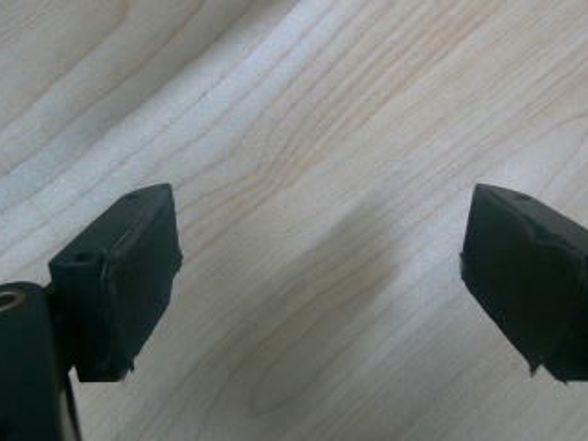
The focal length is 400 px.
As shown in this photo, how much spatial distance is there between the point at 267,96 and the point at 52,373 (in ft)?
0.32

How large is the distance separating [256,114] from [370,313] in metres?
0.07

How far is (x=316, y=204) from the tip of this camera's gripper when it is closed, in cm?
1.7

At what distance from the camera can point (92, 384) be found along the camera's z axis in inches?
4.47

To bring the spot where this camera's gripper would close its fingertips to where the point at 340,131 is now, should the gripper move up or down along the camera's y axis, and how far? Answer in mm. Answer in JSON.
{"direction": "up", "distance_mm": 24}

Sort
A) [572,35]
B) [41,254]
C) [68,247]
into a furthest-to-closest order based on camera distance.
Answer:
[572,35] > [41,254] > [68,247]

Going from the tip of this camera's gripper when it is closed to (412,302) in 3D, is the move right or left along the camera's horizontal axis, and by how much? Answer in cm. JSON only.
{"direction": "right", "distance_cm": 3.2}

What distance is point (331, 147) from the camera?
12.6 cm

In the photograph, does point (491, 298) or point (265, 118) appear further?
point (265, 118)

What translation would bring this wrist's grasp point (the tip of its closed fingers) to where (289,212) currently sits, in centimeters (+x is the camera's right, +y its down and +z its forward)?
(-0.6, 0.2, 1.5)

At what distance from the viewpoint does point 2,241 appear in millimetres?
114

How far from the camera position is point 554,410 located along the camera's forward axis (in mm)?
127

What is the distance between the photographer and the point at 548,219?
0.228 feet

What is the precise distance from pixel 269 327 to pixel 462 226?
6.9cm

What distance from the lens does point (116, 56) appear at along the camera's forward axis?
4.79 inches

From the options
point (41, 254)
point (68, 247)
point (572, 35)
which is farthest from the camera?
point (572, 35)

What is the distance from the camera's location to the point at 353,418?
12.0cm

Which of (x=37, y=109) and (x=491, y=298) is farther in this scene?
(x=37, y=109)

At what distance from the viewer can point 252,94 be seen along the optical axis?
0.410ft

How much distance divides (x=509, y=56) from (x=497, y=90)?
1.4 cm

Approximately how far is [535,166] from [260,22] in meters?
0.10

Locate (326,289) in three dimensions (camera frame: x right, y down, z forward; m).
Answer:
(0.010, 0.021, 0.122)

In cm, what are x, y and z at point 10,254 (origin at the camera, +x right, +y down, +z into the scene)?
(-8.2, 1.0, 11.4)

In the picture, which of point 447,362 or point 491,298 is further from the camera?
point 447,362

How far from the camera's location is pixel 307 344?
4.74 inches

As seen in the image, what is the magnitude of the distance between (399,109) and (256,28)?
0.05 meters

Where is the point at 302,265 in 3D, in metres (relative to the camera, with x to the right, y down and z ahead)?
(0.003, 0.014, 0.122)
